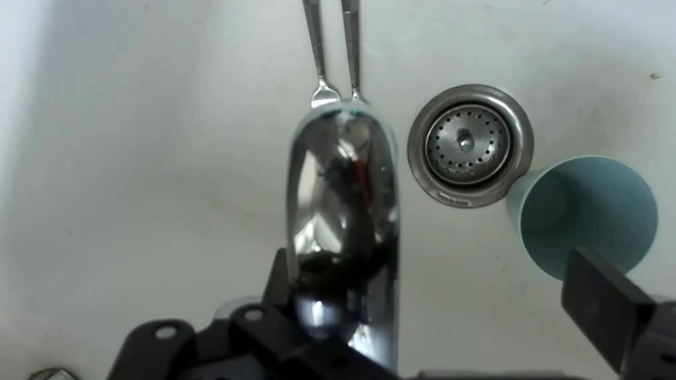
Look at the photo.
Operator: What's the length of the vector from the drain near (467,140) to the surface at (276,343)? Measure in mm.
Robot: ~395 mm
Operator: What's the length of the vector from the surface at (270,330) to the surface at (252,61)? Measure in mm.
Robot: ~383 mm
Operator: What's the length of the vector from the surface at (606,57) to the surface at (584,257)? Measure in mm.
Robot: ~355 mm
